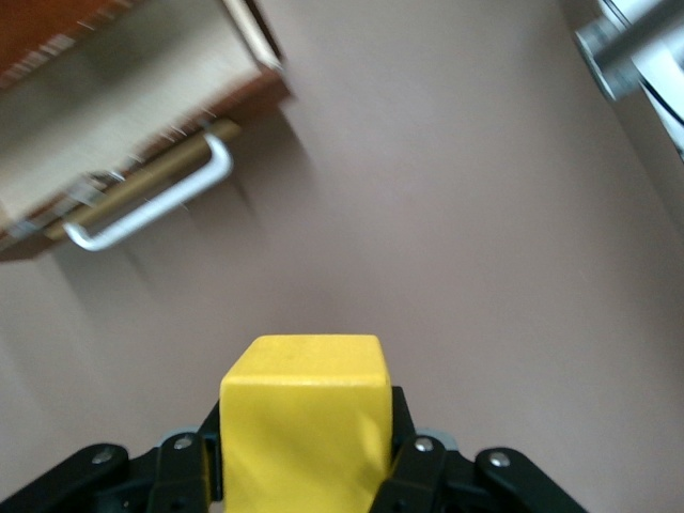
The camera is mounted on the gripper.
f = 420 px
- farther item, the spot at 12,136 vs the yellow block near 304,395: spot at 12,136
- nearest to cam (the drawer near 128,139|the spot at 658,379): drawer near 128,139
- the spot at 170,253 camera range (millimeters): 532
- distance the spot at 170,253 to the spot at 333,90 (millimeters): 293
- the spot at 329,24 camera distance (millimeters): 503
